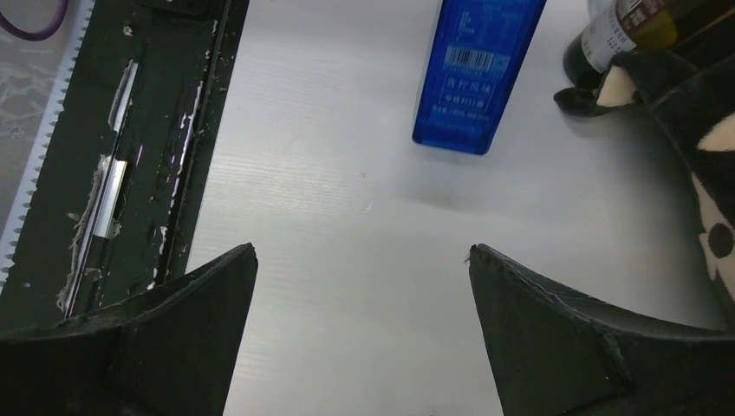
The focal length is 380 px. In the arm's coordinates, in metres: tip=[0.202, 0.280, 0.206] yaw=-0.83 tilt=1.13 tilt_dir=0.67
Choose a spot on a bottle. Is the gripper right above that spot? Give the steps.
Bottle: pixel (639, 23)
Going straight down, the gripper lands at: (330, 278)
Gap right in the picture ~ 0.260 m
Gap up in the picture ~ 0.218 m
Picture right, in the arm's axes = (cos(yaw), sin(yaw)) = (cos(-0.83), sin(-0.83)) = (0.675, -0.738)
Picture up, in the arm's axes = (-sin(yaw), cos(yaw)) = (0.738, 0.675)
Move = gap right * picture right + gap up * picture up = 0.260 * (0.675, -0.738) + 0.218 * (0.738, 0.675) = (0.336, -0.045) m
Goal = tip + move = (0.202, 0.280) + (0.336, -0.045) = (0.538, 0.235) m
Length of the move = sqrt(0.336**2 + (-0.045)**2) = 0.339 m
Lined up (within 0.02 m)? 0.339 >= 0.02, so no
